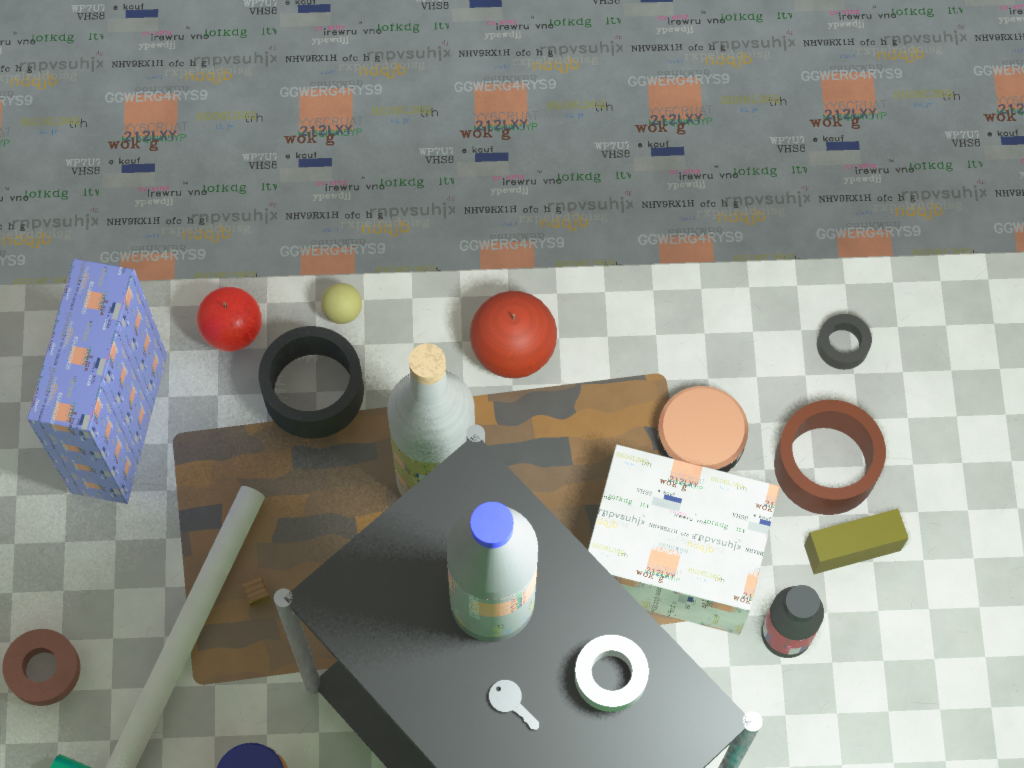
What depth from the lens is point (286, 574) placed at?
2030 mm

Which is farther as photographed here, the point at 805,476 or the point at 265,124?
the point at 265,124

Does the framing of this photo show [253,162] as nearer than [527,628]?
No

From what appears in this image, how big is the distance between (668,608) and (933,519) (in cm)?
27.3

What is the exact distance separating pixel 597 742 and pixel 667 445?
44.1 cm

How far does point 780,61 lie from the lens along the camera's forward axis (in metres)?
3.158

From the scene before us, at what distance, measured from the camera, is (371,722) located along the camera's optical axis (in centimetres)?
196.7

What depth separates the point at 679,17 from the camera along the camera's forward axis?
3183mm

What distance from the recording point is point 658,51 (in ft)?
10.376

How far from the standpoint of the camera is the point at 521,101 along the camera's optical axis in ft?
10.275

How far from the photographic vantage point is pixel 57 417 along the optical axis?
1.863 meters

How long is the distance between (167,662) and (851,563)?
639mm

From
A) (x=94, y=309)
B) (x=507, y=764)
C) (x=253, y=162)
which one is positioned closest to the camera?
(x=507, y=764)

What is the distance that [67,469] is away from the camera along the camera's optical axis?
78.07 inches

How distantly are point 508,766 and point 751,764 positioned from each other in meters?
0.385

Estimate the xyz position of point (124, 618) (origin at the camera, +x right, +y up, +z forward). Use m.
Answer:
(-0.359, -0.217, 2.014)

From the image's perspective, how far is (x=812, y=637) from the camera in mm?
1956

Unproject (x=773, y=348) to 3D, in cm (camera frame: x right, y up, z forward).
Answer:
(25.4, 3.5, 211.5)

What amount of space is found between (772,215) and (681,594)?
4.024 feet

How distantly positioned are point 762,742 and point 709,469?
0.830 ft

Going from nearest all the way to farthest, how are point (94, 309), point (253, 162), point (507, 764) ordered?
point (507, 764) < point (94, 309) < point (253, 162)

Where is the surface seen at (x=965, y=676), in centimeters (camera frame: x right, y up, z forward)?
(41.7, -26.9, 200.1)

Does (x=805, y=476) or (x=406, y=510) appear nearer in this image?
(x=406, y=510)
